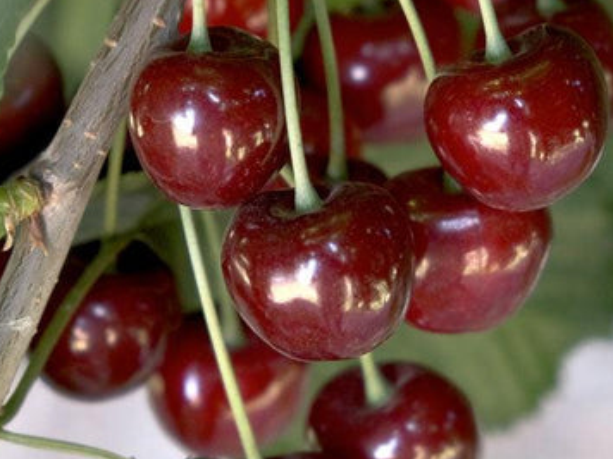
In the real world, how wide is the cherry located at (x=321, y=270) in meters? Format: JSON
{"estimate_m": 0.022}
